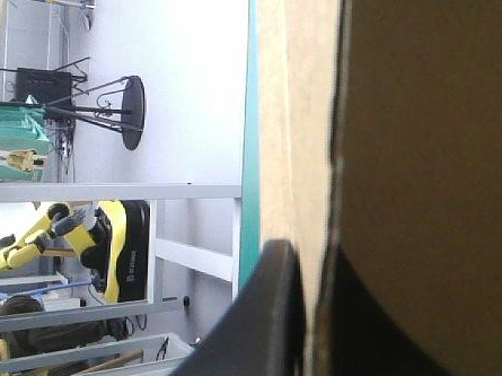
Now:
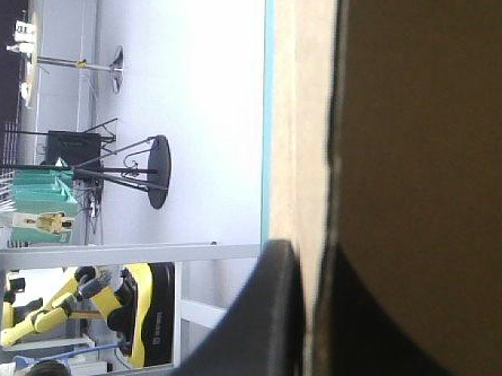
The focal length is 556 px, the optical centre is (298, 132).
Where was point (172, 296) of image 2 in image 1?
[146, 235]
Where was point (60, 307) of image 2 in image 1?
[33, 244]
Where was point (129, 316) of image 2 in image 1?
[103, 254]
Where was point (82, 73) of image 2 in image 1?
[52, 9]
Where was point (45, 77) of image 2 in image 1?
[13, 11]
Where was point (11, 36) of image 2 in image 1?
out of view
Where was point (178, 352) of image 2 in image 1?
[152, 288]
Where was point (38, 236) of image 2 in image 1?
[9, 173]
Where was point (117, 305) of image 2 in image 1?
[91, 243]
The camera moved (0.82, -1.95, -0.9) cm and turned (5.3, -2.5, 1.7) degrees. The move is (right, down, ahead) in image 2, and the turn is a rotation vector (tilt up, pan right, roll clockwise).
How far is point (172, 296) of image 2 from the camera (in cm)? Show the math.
In image 1: (146, 235)
Lens distortion: small
Without the rotation = (146, 235) rotated by (-5.3, 2.5, -1.7) degrees = (173, 292)
Disparity in y = 292 - 296 = -4 px, too small to triangulate
Estimated depth: about 330.1 cm
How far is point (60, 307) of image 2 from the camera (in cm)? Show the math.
In image 1: (33, 244)
Lens distortion: small
Without the rotation = (33, 244) rotated by (-5.3, 2.5, -1.7) degrees = (61, 303)
Disparity in y = 303 - 307 = -4 px, too small to triangulate
Estimated depth: about 340.1 cm
